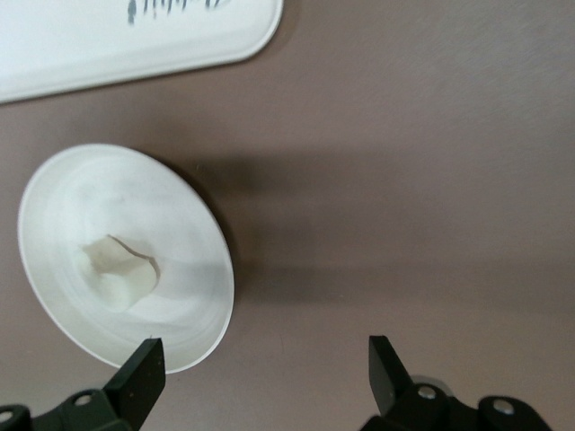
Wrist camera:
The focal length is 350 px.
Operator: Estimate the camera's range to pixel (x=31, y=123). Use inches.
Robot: 11.3 inches
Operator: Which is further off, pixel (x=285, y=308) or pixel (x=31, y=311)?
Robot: pixel (x=31, y=311)
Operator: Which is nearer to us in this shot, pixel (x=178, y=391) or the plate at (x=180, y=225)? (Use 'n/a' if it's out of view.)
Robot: the plate at (x=180, y=225)
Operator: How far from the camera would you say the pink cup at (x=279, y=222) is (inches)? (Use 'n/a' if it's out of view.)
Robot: n/a
